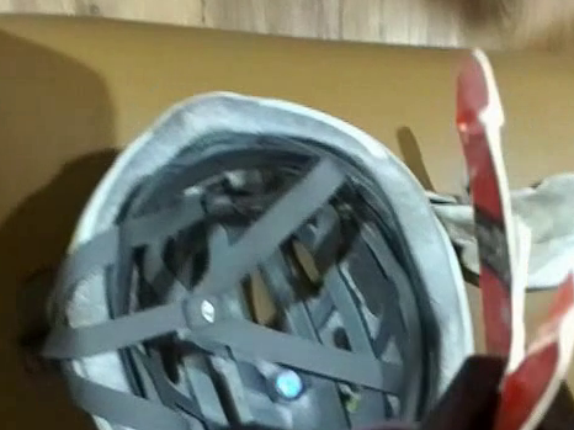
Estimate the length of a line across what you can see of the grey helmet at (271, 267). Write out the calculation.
True size: about 21.0 cm
Edges: (50, 325), (438, 225)
Apparent size = sqrt((438 - 50)^2 + (325 - 225)^2) = 401 px
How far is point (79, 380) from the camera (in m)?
0.470
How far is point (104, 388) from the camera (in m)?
0.463
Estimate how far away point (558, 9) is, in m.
1.167
